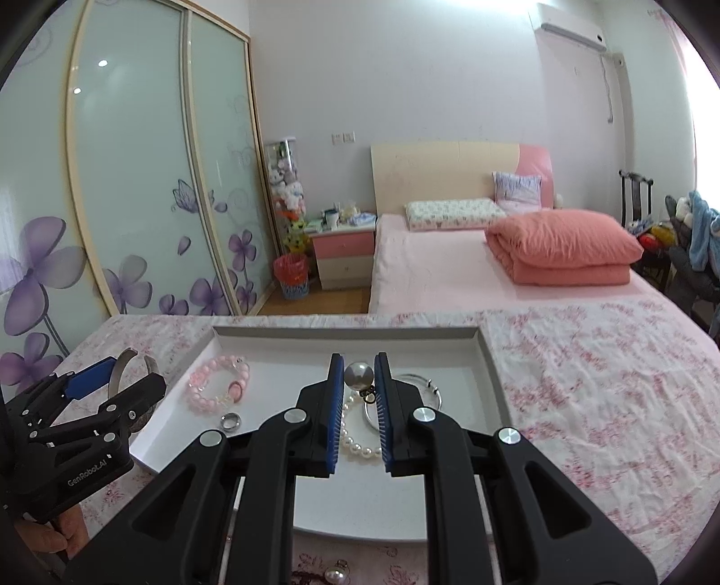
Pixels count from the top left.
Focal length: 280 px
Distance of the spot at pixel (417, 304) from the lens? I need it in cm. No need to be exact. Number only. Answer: 98
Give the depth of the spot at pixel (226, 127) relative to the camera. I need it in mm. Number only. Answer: 1491
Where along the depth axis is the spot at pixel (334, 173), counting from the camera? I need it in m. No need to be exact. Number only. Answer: 2.05
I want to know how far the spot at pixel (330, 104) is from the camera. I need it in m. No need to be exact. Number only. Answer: 1.79
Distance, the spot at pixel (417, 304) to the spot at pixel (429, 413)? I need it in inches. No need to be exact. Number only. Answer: 36
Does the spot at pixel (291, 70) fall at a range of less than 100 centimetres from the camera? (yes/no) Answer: No.
